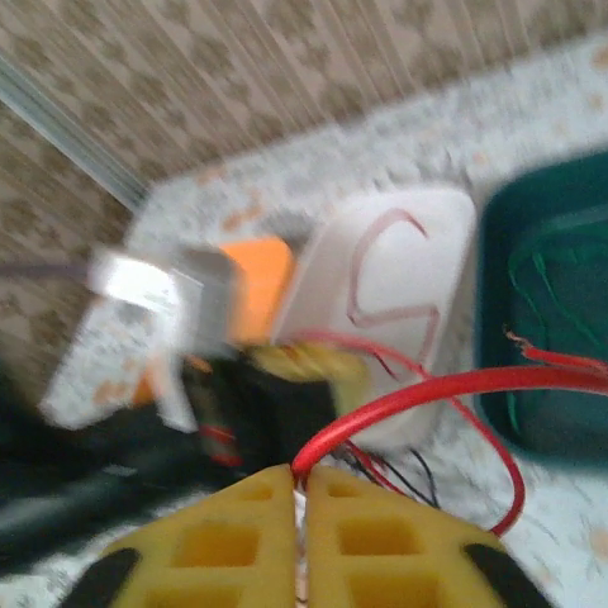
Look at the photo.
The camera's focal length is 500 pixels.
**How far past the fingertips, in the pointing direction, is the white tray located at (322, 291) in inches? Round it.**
15

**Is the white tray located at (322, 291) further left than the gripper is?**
No.

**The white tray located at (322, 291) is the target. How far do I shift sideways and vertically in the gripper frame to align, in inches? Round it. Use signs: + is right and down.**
[1, 5]

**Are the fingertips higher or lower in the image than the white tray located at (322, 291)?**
Lower.

